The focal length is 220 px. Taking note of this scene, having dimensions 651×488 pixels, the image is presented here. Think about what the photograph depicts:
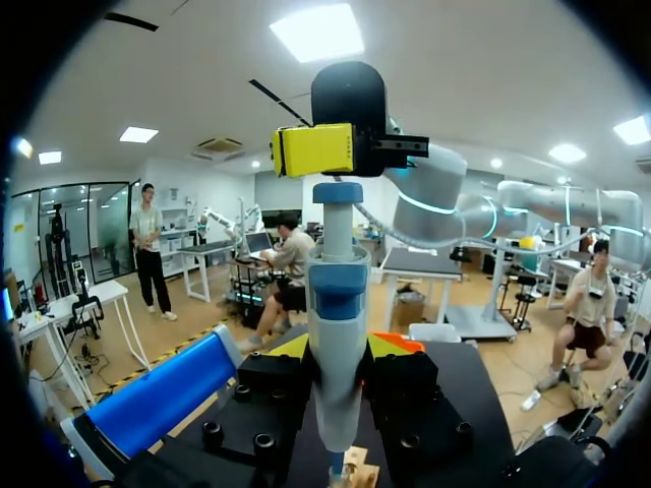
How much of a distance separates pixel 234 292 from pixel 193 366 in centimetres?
282.0

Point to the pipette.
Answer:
[336, 306]

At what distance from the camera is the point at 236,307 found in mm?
2606

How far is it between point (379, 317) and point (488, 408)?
2236 mm

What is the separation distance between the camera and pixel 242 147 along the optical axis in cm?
374.0

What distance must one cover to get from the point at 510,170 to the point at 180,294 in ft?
24.35

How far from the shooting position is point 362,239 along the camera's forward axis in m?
4.04

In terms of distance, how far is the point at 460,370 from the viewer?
0.50 metres

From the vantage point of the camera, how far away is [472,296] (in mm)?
3023

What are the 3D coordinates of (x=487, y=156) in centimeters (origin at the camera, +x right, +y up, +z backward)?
(309.0, 199.3, -324.8)

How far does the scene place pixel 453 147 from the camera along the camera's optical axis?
3338 mm

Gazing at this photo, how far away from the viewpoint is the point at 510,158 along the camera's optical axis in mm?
2968

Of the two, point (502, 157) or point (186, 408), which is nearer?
point (186, 408)

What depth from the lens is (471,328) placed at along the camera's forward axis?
1854 mm

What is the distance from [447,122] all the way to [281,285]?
308.1 cm

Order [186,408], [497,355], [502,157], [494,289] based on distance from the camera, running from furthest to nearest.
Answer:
[502,157] > [494,289] > [497,355] > [186,408]

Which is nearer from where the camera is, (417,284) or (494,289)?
(494,289)

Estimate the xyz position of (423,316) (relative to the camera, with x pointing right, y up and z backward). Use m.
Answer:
(1.087, -0.772, -2.434)
